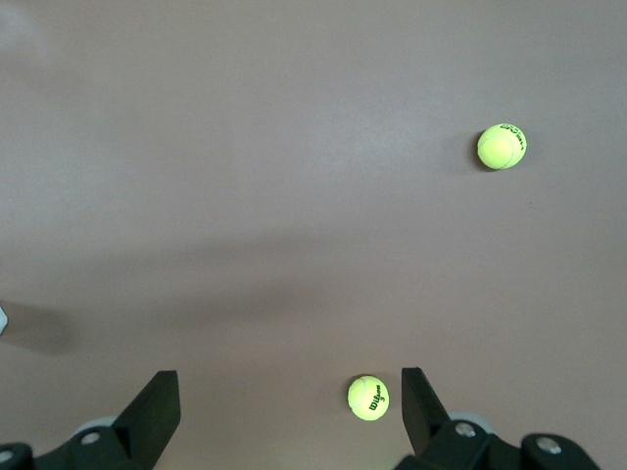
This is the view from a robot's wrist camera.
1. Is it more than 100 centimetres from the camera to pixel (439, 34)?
no
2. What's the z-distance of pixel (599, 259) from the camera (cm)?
~61.8 centimetres
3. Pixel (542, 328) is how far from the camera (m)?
~0.639 metres
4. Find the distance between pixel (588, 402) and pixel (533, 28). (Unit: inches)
~24.8 inches
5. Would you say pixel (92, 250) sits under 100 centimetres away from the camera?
yes
